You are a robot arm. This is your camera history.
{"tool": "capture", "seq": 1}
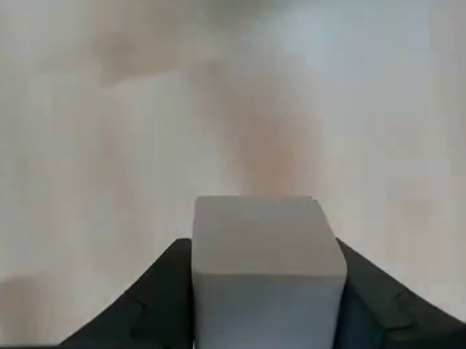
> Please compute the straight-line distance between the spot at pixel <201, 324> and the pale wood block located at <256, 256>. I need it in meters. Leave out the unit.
0.017
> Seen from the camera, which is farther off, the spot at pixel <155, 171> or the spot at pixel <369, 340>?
spot at pixel <155, 171>
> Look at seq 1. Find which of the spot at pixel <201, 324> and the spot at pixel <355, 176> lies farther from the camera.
spot at pixel <355, 176>
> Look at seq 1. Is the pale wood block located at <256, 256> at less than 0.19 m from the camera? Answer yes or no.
Yes
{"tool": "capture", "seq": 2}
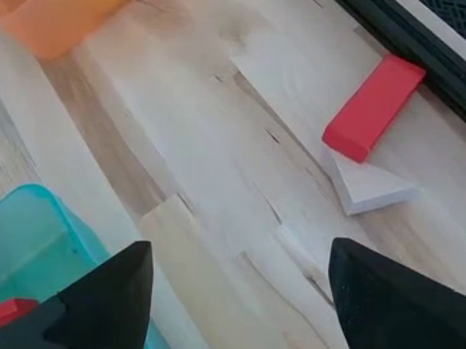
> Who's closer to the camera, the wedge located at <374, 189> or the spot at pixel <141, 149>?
wedge located at <374, 189>
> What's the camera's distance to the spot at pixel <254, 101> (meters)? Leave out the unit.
0.323
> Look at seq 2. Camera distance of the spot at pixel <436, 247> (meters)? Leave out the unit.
0.272
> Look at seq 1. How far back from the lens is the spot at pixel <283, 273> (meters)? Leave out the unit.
0.076
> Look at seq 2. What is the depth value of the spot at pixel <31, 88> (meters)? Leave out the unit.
0.354
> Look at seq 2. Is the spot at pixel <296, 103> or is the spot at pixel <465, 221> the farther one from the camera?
spot at pixel <296, 103>
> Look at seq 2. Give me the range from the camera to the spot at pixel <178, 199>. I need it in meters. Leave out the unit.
0.304
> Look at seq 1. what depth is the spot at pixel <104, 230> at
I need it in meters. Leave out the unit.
0.199
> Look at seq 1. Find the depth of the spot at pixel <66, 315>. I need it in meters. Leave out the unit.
0.204
